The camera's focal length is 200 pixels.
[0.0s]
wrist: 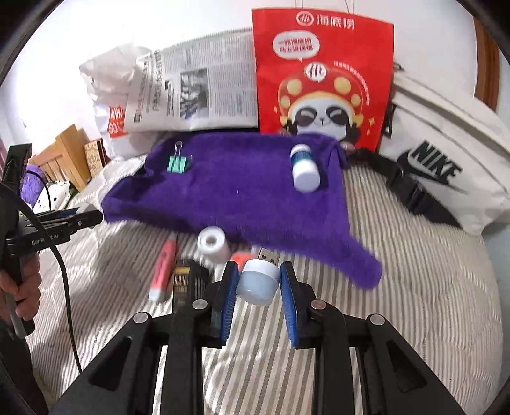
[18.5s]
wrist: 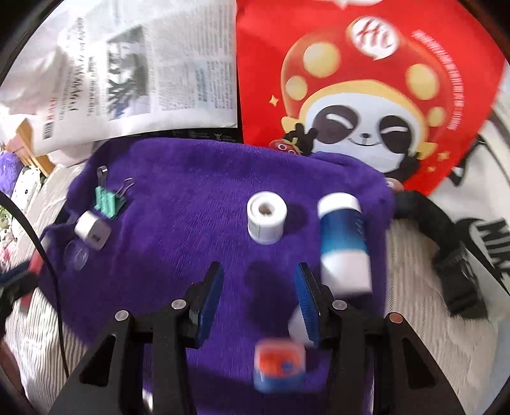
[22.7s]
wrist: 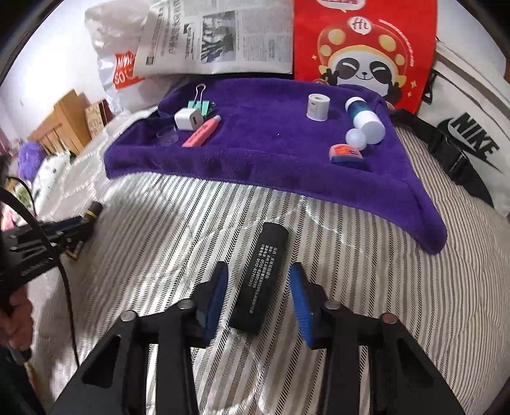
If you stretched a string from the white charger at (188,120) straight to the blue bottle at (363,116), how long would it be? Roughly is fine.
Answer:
About 9in, straight-line.
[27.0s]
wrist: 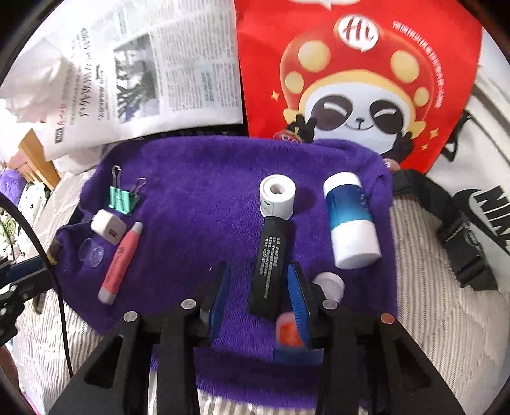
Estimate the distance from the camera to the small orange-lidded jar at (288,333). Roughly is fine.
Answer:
About 4in.
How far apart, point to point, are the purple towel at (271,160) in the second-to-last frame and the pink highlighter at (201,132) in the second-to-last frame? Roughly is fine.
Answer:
Best guess: 5in.
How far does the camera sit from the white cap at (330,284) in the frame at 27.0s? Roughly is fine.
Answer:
That's 5in.
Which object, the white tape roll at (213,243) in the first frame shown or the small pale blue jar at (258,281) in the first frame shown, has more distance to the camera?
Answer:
It would be the white tape roll.
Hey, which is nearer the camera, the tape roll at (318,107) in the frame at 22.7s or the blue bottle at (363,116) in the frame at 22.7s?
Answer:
The blue bottle, it seems.
